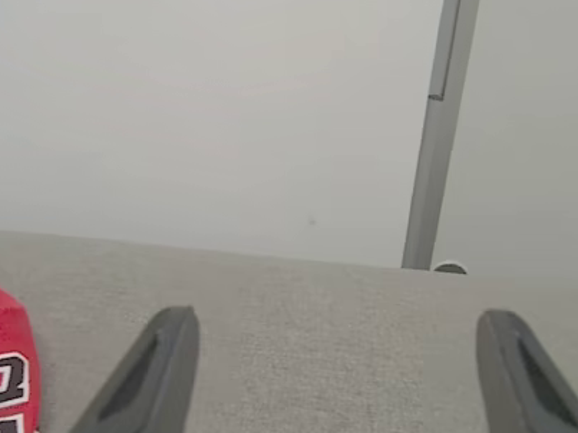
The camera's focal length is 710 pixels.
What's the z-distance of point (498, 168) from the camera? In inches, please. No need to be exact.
roughly 27 inches
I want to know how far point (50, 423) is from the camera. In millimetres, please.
roughly 318 millimetres
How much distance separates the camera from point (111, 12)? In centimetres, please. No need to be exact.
roughly 63 centimetres
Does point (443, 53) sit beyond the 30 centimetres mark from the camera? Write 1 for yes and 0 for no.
1
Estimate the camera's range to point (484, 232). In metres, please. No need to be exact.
roughly 0.72 metres
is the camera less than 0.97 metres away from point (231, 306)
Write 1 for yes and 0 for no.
1
